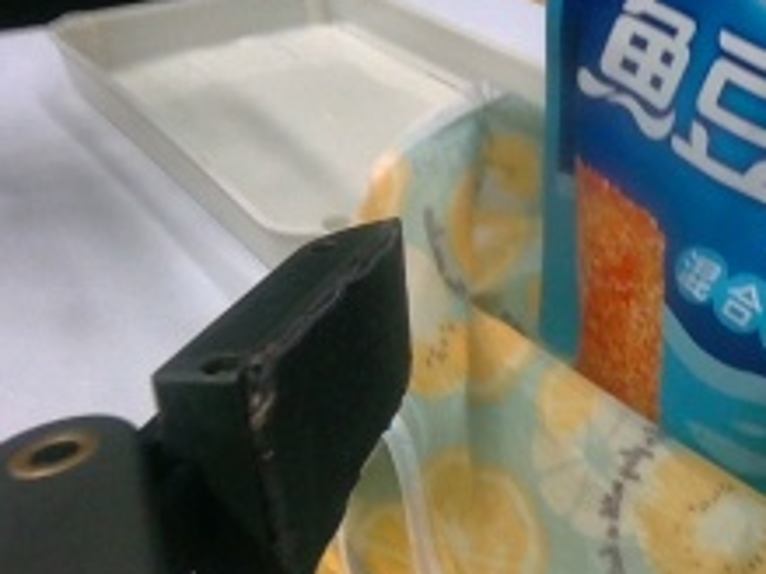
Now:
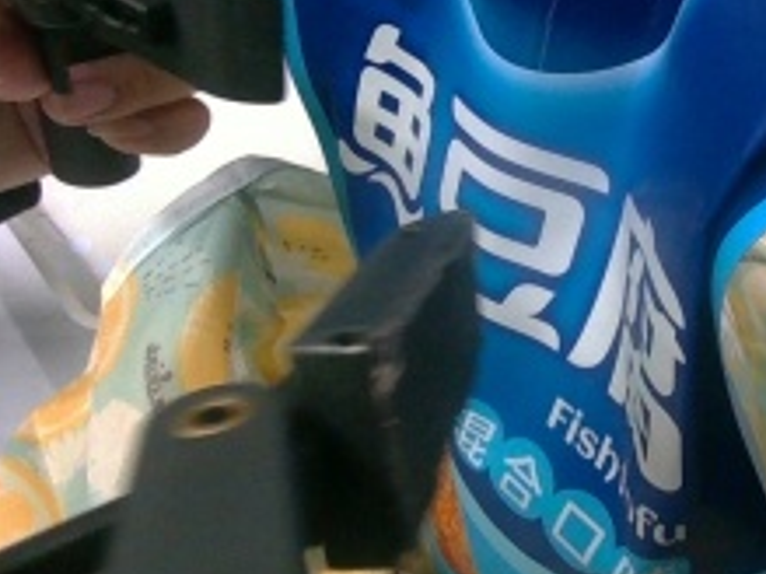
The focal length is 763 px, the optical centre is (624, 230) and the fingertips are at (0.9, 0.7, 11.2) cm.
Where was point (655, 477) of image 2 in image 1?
out of view
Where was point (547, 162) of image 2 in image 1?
out of view
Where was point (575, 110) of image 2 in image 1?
out of view
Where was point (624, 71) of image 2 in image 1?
out of view
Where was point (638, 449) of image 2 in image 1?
out of view
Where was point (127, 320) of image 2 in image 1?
[401, 189]
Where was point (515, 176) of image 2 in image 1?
out of view
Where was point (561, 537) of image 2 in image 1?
out of view
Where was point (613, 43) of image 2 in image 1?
out of view
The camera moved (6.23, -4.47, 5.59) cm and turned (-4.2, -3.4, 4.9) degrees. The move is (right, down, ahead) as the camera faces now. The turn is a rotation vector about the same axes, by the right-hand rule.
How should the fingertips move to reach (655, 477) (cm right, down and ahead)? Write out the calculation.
Same point in image 1: out of view, so can't triangulate
Depth by eye ≈ 11.2 cm
Right of the camera = (x - centre x) × depth / focal length = (655 - 624) × 11.2 / 763 = 0.5 cm
Down from the camera = (y - centre y) × depth / focal length = (477 - 230) × 11.2 / 763 = 3.6 cm
Offset = (right, down, depth) - fingertips = (0.5, 3.6, 11.2) - (0.9, 0.7, 11.2) = (-0.4, 2.9, 0.0) cm
Is that point where the fingertips would close? no
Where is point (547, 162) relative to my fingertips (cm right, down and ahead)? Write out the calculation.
Same point in image 1: out of view, so can't triangulate
Depth by eye ≈ 12.5 cm
Right of the camera = (x - centre x) × depth / focal length = (547 - 624) × 12.5 / 763 = -1.3 cm
Down from the camera = (y - centre y) × depth / focal length = (162 - 230) × 12.5 / 763 = -1.1 cm
Offset = (right, down, depth) - fingertips = (-1.3, -1.1, 12.5) - (0.9, 0.7, 11.2) = (-2.2, -1.8, 1.3) cm
Is that point where the fingertips would close? no
